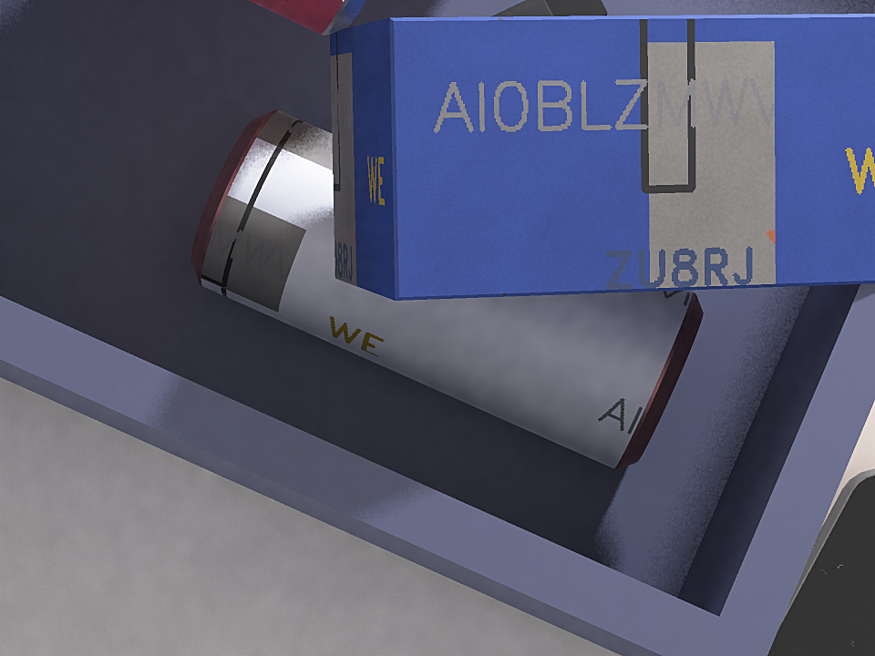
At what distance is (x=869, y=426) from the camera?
2.131ft

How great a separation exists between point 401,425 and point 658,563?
83mm

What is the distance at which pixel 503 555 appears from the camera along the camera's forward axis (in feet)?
1.721

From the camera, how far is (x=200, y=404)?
529mm

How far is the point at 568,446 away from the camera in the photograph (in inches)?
24.30

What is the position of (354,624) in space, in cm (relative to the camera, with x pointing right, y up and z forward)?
(-2.4, -8.4, 64.3)

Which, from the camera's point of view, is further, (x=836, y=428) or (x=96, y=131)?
(x=96, y=131)

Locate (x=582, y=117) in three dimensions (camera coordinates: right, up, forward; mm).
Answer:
(33, 48, 513)

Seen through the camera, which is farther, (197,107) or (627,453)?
(197,107)

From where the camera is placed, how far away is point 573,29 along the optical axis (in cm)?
51.1

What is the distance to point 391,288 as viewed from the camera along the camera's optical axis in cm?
51.2

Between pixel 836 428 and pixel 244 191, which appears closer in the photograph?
pixel 836 428

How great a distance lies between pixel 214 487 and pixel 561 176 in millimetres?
182

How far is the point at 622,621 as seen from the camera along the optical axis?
52.2cm

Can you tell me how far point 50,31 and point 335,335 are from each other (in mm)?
132

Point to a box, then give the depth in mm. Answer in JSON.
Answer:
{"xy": [602, 154], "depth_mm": 515}

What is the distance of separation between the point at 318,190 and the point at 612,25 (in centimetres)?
11.9

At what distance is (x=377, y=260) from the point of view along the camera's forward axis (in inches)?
20.72
